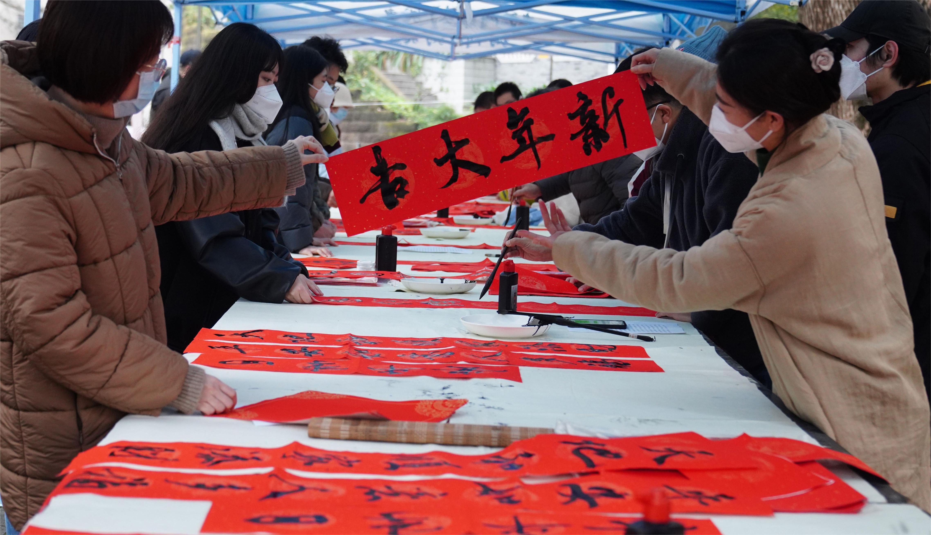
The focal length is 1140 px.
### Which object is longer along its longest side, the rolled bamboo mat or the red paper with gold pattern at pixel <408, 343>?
red paper with gold pattern

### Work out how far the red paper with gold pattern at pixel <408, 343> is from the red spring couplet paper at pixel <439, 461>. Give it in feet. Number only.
2

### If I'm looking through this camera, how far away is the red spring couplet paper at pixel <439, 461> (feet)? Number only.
5

